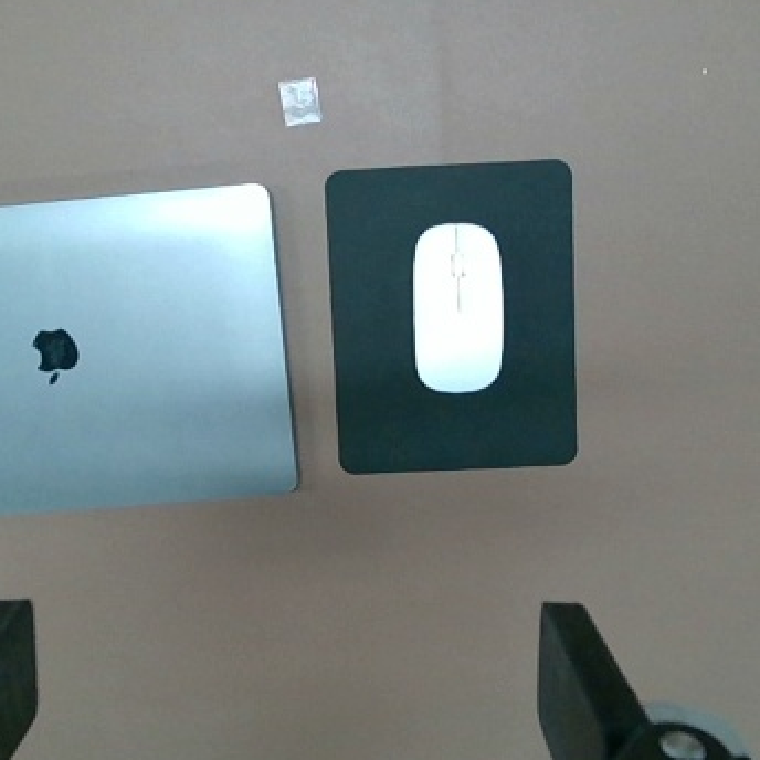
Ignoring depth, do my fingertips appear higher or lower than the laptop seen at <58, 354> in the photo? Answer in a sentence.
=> The fingertips are lower in the photo.
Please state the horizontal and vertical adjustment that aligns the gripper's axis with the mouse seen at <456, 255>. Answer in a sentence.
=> Correction is 85 millimetres to the right and 55 millimetres up.
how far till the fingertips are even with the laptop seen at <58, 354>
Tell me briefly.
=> Approx. 411 millimetres.
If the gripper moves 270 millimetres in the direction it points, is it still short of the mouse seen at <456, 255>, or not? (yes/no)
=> Yes
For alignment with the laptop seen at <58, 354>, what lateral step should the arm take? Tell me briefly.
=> Looks like 182 millimetres to the left.
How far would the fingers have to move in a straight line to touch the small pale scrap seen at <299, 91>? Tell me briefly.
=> My estimate: 445 millimetres.
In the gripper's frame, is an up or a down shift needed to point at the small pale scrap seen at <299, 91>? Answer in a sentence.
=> To aim directly at the small pale scrap seen at <299, 91>, the end effector must shift, in its own frame, up.
